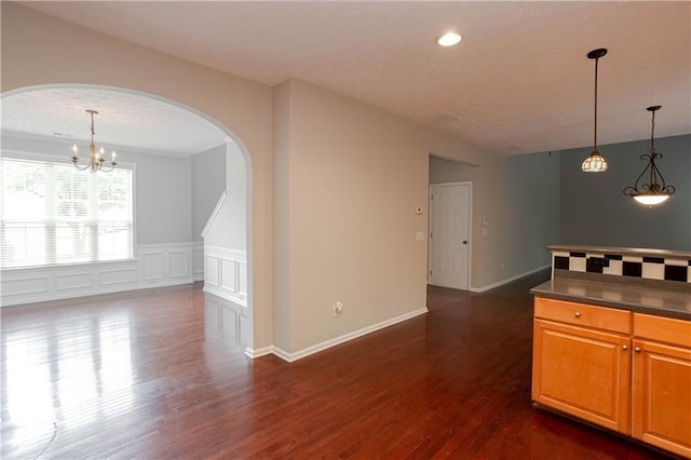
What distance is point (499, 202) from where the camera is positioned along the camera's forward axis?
22.8ft

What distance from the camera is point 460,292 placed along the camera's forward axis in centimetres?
641

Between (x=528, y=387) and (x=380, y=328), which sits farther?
(x=380, y=328)

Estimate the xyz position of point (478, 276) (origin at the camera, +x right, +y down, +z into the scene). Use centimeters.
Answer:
(254, 90, 642)

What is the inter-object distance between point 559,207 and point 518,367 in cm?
792

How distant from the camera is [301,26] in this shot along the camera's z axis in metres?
2.38

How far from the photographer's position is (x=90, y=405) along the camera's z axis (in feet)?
8.35

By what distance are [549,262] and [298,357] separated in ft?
27.5

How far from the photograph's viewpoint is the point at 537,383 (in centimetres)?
248

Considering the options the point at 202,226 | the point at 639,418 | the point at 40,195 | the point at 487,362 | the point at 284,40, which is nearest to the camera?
the point at 639,418

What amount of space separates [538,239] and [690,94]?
17.3 feet

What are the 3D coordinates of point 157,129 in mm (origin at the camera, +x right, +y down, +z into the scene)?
(-2994, -1604, 5355)

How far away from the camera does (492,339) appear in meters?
3.96

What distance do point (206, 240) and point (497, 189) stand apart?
19.1 ft

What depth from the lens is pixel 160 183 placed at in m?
7.16

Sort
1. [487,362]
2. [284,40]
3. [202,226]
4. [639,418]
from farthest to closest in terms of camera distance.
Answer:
[202,226], [487,362], [284,40], [639,418]

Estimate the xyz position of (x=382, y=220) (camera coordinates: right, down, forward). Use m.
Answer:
(0.48, -0.12, 4.30)

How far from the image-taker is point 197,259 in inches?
302

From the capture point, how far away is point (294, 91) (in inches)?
131

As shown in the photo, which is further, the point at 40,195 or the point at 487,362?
the point at 40,195

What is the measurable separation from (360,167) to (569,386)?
281 centimetres

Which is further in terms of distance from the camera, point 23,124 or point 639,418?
point 23,124

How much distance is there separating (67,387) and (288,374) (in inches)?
71.5
